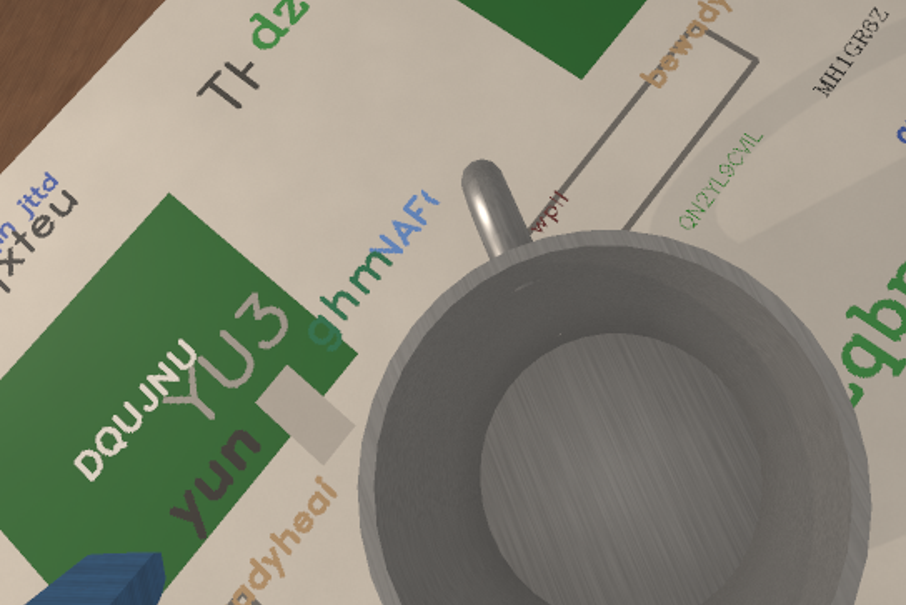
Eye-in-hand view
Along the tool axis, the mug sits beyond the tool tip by 13 centimeters.
